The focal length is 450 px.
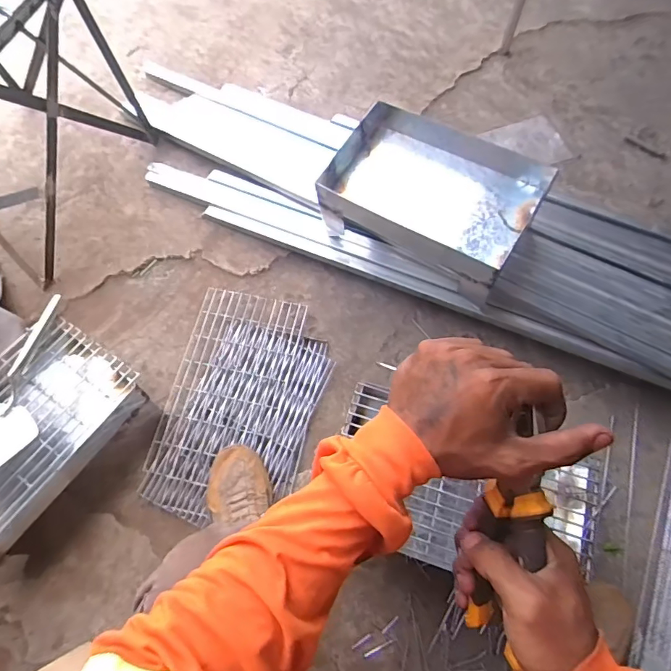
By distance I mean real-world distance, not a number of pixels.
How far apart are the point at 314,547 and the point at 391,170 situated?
831 millimetres

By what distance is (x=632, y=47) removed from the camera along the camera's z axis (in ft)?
3.875

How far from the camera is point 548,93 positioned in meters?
1.163

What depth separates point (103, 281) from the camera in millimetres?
1011

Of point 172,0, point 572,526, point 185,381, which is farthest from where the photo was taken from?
point 172,0

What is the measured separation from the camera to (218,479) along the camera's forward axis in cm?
77.7

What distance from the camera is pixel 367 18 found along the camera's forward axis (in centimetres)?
131.4

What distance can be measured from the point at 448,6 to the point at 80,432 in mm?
1463

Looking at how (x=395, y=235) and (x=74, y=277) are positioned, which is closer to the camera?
(x=395, y=235)

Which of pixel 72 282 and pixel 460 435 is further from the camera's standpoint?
pixel 72 282

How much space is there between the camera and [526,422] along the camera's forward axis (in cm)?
30.3

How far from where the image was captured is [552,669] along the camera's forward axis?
0.273m

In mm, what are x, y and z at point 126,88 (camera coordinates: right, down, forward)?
(-468, -554, 999)

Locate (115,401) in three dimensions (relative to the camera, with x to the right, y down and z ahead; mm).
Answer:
(-362, 108, 736)

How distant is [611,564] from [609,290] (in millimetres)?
479

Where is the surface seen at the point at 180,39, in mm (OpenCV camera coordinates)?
(-456, -873, 1318)

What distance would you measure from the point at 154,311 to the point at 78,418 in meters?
0.323

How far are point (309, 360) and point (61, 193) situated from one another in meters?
0.768

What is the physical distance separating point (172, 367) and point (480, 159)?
0.736m

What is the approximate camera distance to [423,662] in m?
0.716

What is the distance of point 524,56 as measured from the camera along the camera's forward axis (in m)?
1.202

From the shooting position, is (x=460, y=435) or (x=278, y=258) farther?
(x=278, y=258)

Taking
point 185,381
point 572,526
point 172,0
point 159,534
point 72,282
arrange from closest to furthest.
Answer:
1. point 572,526
2. point 159,534
3. point 185,381
4. point 72,282
5. point 172,0
